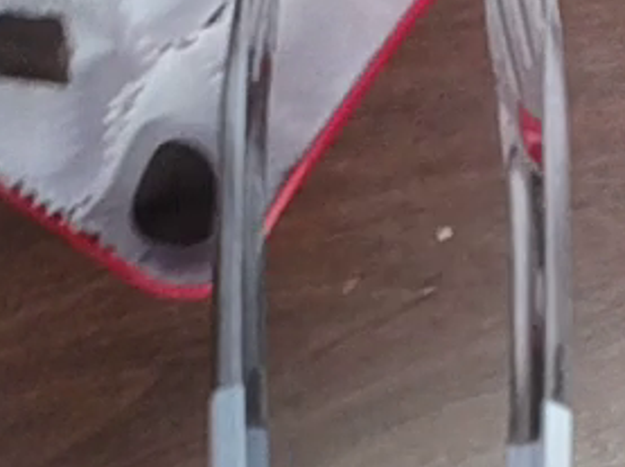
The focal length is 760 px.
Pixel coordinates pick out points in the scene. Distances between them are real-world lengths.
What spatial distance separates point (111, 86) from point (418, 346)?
0.141 metres

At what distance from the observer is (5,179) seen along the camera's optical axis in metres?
0.232

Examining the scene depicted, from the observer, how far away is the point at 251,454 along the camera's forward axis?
8.0 cm

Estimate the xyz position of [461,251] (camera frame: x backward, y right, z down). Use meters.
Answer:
(-0.274, 0.054, 0.006)

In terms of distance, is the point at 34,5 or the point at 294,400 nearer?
the point at 34,5

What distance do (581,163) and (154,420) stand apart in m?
0.186

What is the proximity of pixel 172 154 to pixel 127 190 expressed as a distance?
0.018 metres

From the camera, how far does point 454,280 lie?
273 millimetres

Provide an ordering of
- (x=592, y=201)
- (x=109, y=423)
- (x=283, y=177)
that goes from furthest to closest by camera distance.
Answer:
(x=592, y=201) → (x=109, y=423) → (x=283, y=177)

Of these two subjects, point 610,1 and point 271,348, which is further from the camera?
point 610,1

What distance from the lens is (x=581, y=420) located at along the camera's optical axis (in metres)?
0.277

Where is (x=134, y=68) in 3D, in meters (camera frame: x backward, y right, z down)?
(-0.244, -0.059, -0.055)

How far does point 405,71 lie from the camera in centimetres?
27.4

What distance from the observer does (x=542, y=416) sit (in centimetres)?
7.7

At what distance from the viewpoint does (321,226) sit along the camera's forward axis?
26.9cm

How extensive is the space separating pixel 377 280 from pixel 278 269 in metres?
0.036

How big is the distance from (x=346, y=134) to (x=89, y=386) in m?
0.127

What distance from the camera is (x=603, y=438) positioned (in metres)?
0.278

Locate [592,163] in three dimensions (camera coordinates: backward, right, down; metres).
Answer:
(-0.281, 0.108, -0.029)

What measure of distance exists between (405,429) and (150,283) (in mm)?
116

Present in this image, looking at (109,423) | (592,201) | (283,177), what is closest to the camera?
(283,177)

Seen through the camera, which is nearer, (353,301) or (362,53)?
(362,53)

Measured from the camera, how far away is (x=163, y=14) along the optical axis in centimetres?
24.6
